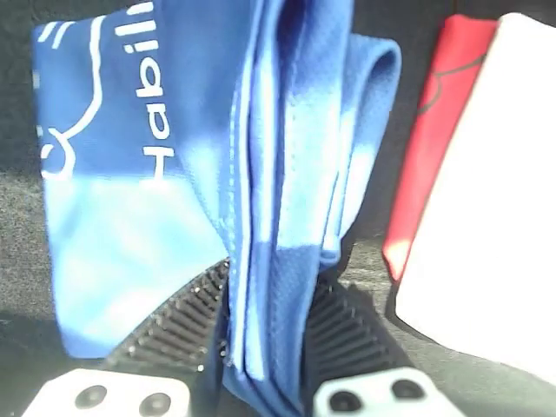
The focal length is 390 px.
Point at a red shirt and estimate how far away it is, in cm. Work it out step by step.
Location: (439, 130)
Opposite edges: (383, 253), (472, 19)
Span in pixels = √((472 - 383)² + (253 - 19)²) = 250 px
Real span ≈ 12.2 cm
Distance = focal length × real span / span in pixels = 390 × 12.2 / 250 = 19.0 cm
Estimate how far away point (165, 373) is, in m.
0.083
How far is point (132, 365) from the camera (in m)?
0.085
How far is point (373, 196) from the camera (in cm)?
21.4
